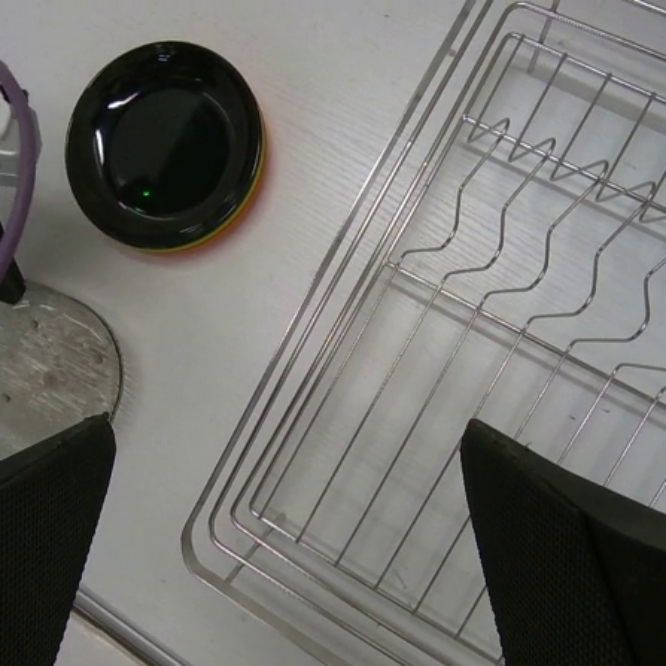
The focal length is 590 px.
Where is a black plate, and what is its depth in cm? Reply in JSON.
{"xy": [166, 148], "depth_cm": 42.9}
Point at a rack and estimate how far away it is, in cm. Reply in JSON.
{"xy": [550, 254], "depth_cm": 39.3}
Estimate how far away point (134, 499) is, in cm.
44.6
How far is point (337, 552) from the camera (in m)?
0.42
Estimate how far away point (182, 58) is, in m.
0.42
